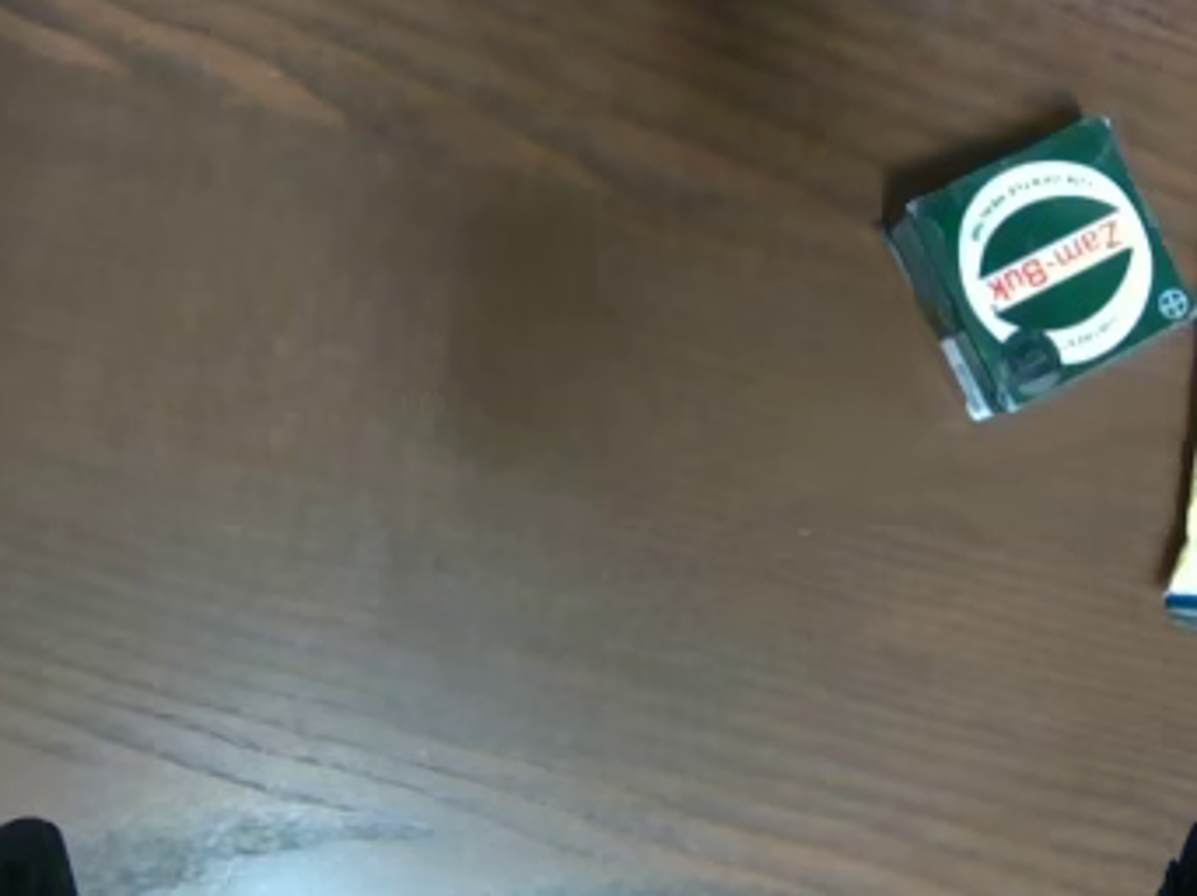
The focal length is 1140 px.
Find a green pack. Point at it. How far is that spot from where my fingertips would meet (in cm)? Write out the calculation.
Where the fingertips would meet: at (598, 888), depth: about 9.5 cm
Green pack: at (1034, 257), depth: about 30.4 cm
Ahead = object depth - fingertip depth = 30.4 - 9.5 = 20.9 cm
Right of the fingertips: about 11.5 cm
Down from the fingertips: about -9.5 cm
Straight-line distance = sqrt(ahead^2 + right^2 + down^2) = sqrt(20.9^2 + 11.5^2 + (-9.5)^2) = 25.7 cm
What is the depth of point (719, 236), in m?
0.319
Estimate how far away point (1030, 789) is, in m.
0.323
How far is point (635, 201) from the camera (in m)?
0.317
